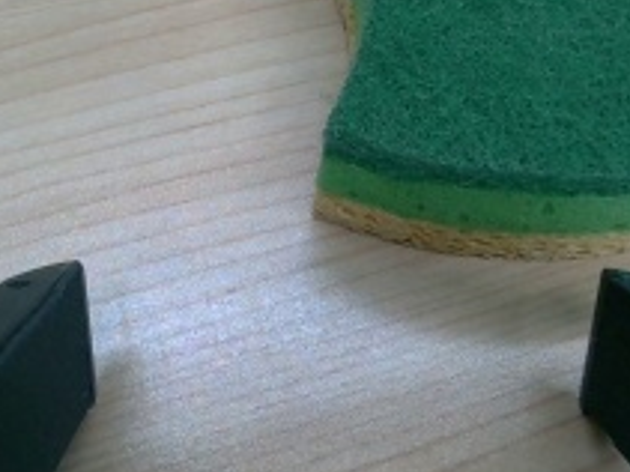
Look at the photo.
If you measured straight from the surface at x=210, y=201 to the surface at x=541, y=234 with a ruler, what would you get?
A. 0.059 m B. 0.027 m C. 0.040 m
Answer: A
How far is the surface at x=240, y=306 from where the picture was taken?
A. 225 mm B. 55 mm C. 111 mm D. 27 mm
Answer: C
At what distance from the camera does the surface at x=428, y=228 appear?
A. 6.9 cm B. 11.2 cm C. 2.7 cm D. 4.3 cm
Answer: B
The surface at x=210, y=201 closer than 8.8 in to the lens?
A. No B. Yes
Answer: B
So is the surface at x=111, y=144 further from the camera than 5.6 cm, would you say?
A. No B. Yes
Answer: B
